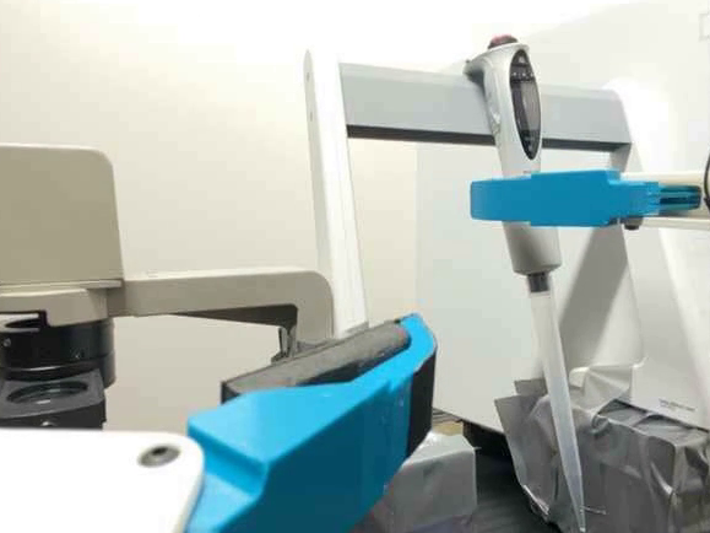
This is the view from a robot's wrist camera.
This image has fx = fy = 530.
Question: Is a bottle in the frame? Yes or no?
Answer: No

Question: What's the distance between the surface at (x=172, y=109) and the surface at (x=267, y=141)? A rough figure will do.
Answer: 15 centimetres

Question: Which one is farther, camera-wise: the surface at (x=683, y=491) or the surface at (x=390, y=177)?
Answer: The surface at (x=390, y=177)

